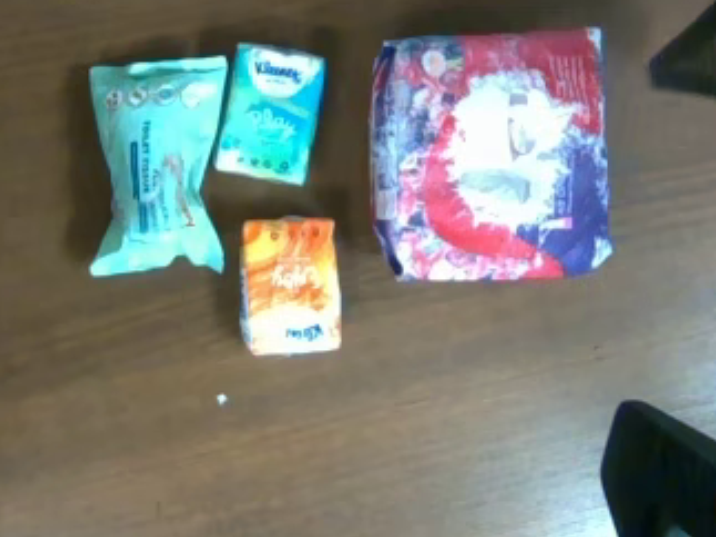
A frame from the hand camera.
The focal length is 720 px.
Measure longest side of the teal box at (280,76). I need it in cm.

7.4 cm

